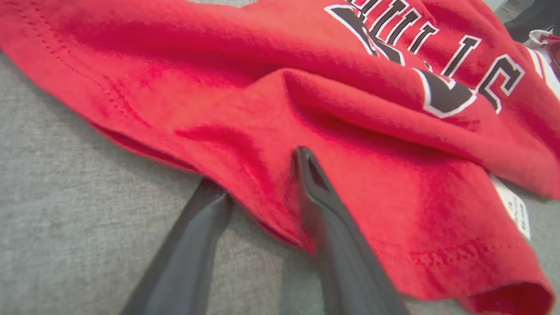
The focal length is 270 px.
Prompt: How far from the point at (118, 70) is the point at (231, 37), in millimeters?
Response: Close to 44 millimeters.

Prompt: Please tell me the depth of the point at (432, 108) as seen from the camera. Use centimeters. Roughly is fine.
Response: 13 centimeters, roughly.

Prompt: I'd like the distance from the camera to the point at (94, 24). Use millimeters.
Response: I'd estimate 85 millimeters.

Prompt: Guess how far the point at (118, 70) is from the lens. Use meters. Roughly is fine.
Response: About 0.09 meters.

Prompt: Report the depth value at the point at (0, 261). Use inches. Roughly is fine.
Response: The camera is 2 inches from the point at (0, 261).

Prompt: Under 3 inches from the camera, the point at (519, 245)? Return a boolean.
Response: False

